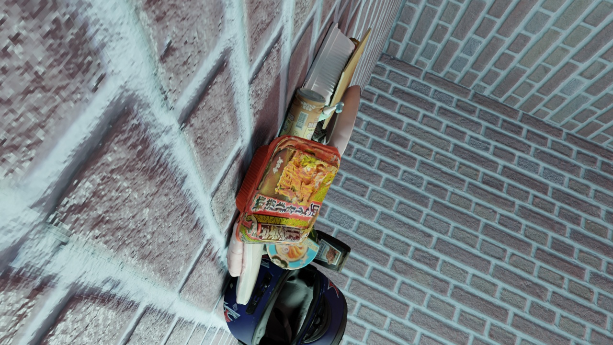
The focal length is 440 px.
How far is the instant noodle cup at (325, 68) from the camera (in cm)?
90.8
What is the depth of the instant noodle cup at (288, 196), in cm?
72.6
